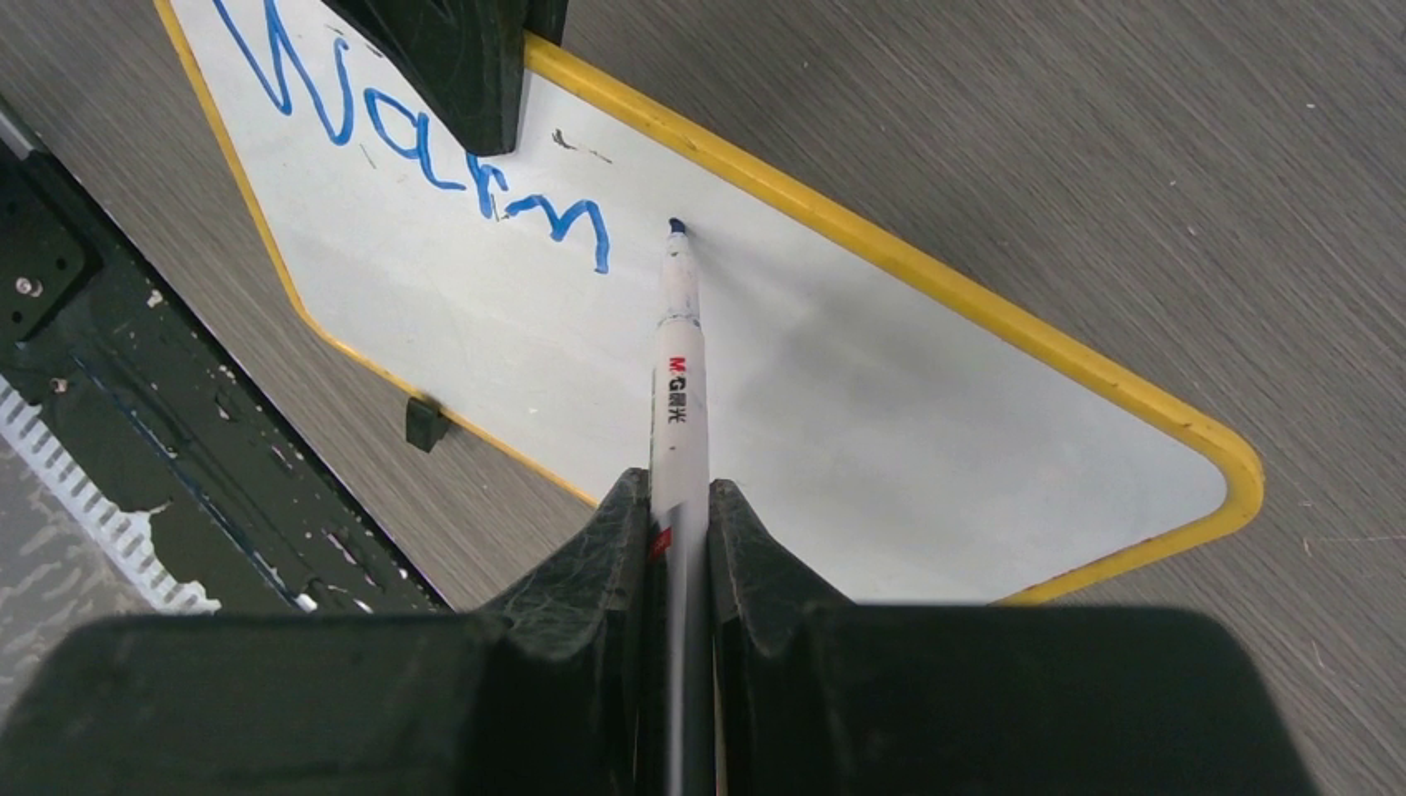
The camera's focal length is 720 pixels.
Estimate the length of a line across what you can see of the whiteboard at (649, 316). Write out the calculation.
True size ≈ 30.2 cm
Edge pixels: (181, 52), (1106, 574)
Size in the image = √((1106 − 181)² + (574 − 52)²) = 1062 px
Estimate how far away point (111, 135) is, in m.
0.370
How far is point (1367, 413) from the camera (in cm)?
29.6
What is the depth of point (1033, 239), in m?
0.309
